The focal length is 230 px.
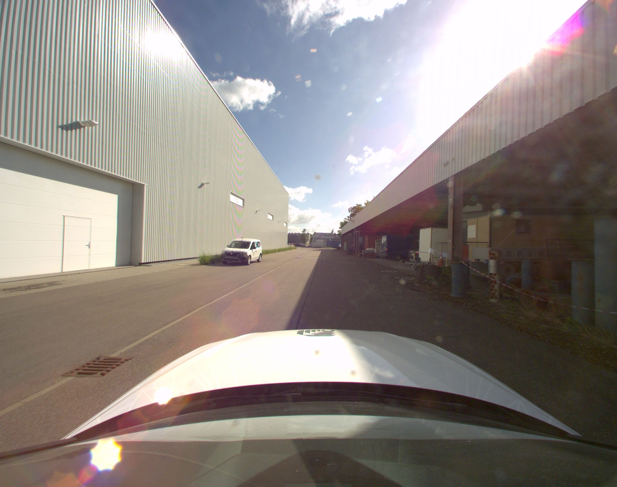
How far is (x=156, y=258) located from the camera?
13.6 metres

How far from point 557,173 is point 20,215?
22266mm

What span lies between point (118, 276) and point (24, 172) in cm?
457

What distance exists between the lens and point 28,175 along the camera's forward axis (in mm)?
8184

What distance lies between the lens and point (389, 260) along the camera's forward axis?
20.6 meters

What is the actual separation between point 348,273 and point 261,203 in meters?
26.4

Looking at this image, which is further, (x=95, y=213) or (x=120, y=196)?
(x=120, y=196)

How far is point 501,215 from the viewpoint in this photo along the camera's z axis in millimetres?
8969

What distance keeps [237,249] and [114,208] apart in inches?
257

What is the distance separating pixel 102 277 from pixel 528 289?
13.6 m

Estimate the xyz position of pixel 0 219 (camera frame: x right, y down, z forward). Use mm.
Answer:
(-10135, -721, 7480)

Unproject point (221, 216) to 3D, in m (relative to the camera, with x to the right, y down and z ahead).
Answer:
(-8.69, -2.44, 21.98)

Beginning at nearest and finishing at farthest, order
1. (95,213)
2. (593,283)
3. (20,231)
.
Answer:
1. (593,283)
2. (20,231)
3. (95,213)

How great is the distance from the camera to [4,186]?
7.57 metres

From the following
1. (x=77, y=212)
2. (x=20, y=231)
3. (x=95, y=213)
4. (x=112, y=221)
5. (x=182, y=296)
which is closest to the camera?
(x=182, y=296)

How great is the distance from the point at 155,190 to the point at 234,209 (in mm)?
11825

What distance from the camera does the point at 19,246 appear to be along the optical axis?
7.99 m

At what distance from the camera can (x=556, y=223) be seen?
8.86m

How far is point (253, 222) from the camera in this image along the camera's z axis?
104 feet

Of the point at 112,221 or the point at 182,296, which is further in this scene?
the point at 112,221

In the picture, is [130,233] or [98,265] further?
[130,233]

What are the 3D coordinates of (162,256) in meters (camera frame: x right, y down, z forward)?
(-9.18, 0.89, 14.13)

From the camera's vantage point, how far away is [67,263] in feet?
31.1
